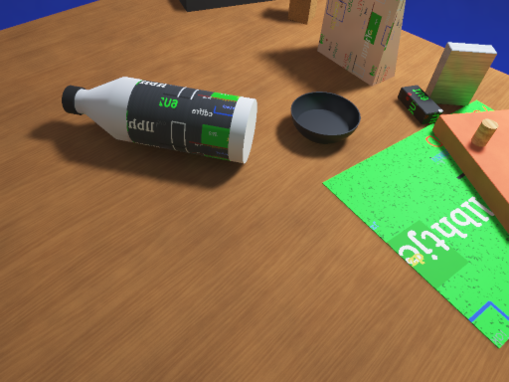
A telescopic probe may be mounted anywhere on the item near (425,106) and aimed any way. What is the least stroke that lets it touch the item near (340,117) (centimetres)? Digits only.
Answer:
8
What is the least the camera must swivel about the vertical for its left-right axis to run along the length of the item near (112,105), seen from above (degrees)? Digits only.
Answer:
12
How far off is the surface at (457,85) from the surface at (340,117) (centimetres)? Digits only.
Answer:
16
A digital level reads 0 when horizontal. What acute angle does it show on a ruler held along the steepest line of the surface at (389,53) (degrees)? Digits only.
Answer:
90
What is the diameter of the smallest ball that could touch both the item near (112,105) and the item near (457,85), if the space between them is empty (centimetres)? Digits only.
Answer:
24
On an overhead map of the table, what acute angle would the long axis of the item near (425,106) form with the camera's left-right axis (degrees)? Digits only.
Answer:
73
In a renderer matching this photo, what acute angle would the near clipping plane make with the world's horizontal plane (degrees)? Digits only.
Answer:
41
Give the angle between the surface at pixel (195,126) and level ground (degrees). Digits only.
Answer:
57
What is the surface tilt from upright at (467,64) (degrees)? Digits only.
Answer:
0
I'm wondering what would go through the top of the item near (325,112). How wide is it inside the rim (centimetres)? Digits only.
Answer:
8
